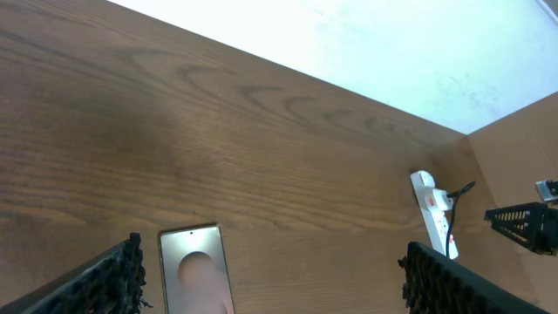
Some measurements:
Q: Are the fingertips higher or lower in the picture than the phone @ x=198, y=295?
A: higher
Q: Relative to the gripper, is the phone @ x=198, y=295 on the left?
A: yes
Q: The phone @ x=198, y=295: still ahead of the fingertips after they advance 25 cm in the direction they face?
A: no
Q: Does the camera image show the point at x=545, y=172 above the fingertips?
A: yes
